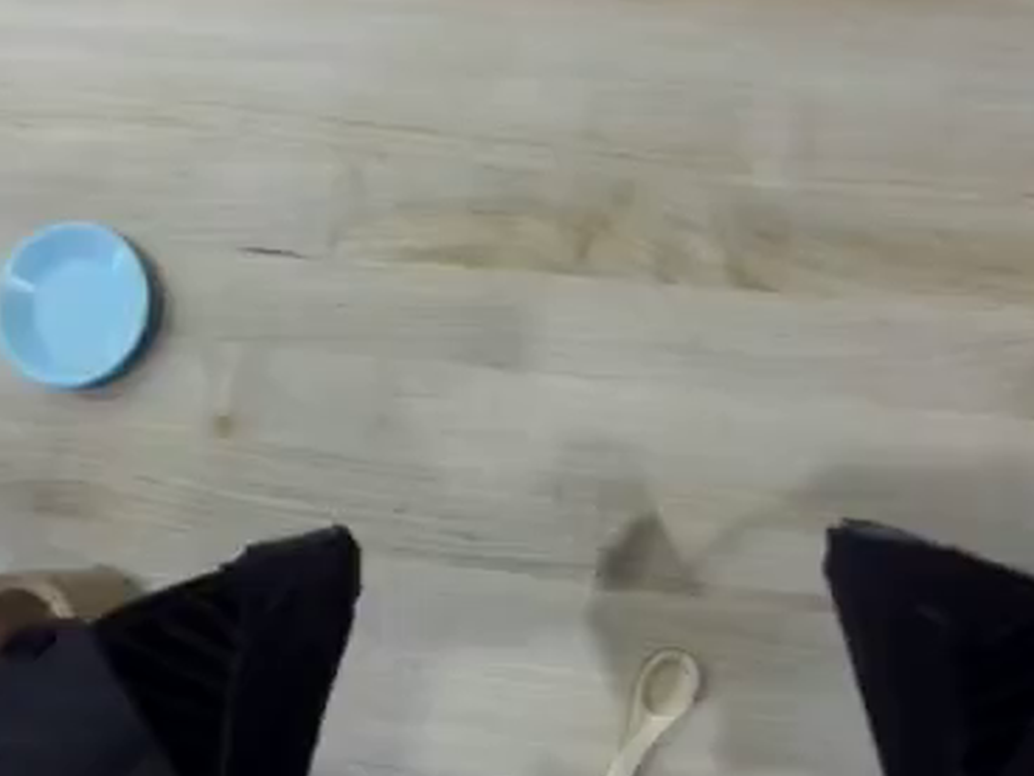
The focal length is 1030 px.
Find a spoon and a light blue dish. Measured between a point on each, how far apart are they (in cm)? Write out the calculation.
Spoon: pixel (670, 679), depth ≈ 44.8 cm
Light blue dish: pixel (71, 302), depth ≈ 49.3 cm
Gap in the image plane ≈ 33.2 cm
Depth gap = 49.3 - 44.8 = 4.5 cm
Distance = √(gap in the image plane² + depth gap²) = √(33.2² + 4.5²) = 33.5 cm
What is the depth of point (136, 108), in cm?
50.0
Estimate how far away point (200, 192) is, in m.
0.493
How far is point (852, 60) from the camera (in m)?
0.457
